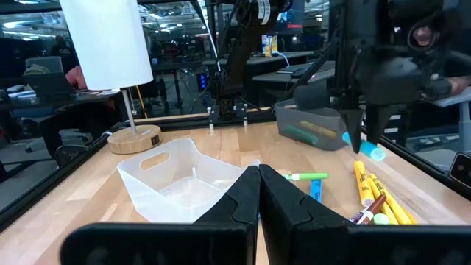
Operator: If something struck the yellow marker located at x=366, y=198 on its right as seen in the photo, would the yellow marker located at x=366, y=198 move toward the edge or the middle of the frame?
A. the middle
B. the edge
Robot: A.
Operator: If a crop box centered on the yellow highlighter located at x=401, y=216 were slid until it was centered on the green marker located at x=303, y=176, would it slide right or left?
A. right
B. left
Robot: B.
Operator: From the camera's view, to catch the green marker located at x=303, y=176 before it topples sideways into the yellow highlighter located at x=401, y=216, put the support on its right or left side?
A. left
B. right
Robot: B.
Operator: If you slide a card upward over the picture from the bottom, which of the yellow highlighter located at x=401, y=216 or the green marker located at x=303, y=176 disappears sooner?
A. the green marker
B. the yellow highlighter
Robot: B.
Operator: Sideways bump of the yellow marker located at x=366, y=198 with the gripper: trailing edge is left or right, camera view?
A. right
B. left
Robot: B.
